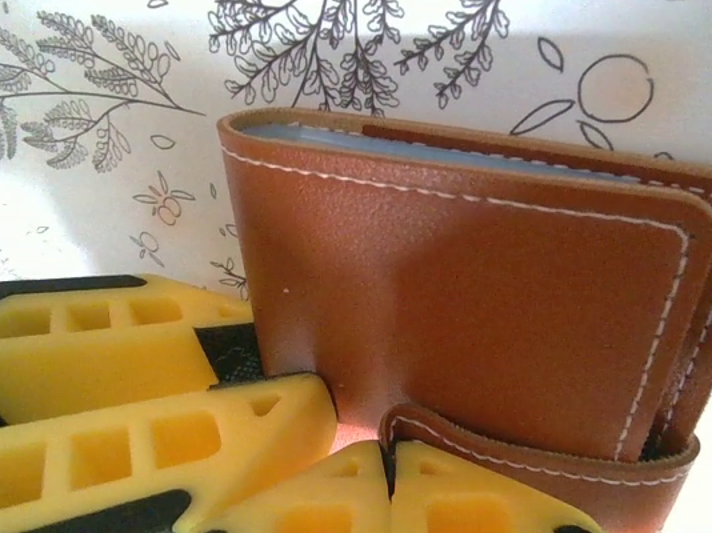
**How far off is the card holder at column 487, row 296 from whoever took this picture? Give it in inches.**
2.8 in

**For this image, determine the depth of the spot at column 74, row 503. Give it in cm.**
7.0 cm

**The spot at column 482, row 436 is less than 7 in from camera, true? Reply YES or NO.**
YES

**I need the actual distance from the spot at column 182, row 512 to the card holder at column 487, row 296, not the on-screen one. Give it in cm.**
5.0 cm

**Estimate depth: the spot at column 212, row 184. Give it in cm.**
11.0 cm

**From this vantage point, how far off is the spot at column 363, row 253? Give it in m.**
0.076 m

